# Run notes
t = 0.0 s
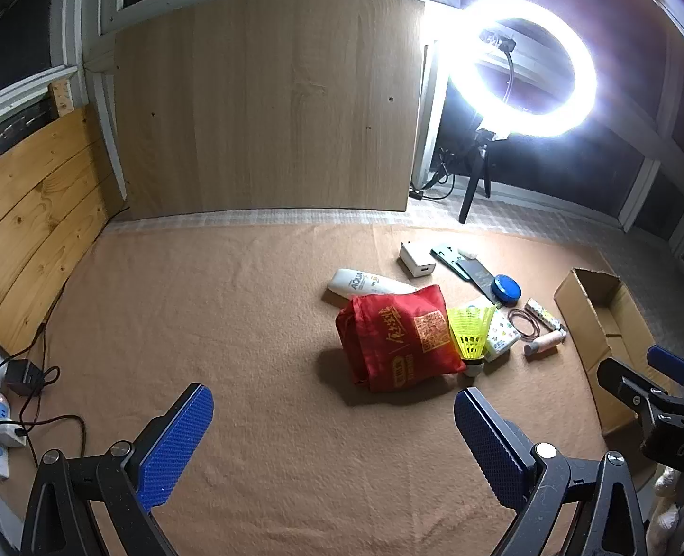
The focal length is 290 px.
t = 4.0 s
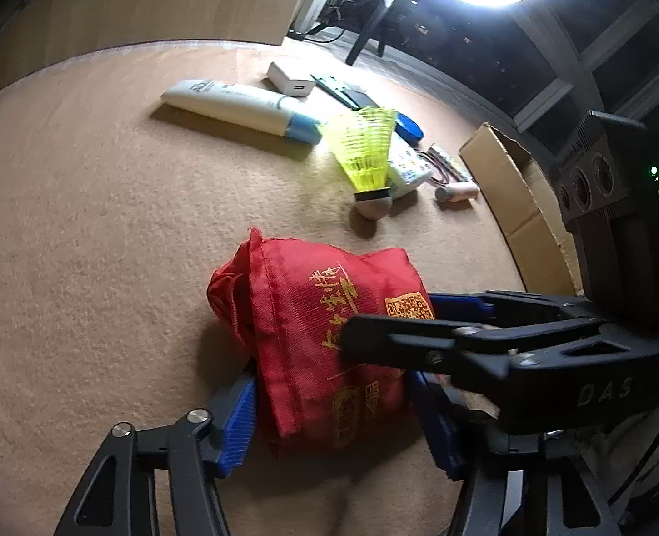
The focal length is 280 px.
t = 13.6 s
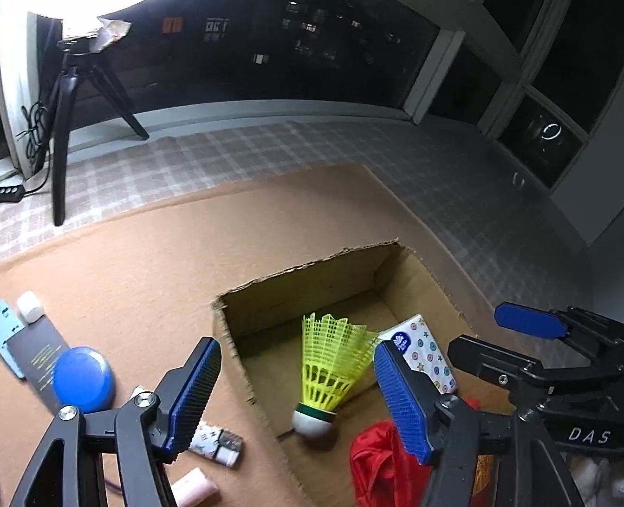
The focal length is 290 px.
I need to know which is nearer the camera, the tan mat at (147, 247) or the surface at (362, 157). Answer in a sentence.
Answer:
The tan mat at (147, 247) is in front.
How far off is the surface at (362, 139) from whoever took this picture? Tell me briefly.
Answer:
21.4 inches.
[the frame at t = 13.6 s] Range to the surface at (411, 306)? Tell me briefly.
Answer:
Roughly 9.9 inches from the viewpoint.
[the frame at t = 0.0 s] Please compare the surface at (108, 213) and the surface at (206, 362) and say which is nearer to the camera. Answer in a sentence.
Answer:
I'd say the surface at (206, 362).
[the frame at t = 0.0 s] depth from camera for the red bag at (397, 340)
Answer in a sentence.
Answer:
The camera is 11.0 inches from the red bag at (397, 340).
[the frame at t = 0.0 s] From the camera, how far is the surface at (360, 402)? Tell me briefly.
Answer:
10.9 inches.
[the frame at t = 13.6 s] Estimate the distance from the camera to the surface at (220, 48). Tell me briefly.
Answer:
Somewhere near 14.1 inches.
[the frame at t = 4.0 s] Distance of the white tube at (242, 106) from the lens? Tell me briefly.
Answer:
Depth: 7.4 inches.
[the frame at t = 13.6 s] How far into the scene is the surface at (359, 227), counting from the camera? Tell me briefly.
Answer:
Somewhere near 13.6 inches.
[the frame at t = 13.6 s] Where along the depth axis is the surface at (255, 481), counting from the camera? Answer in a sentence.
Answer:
The depth is 5.7 inches.
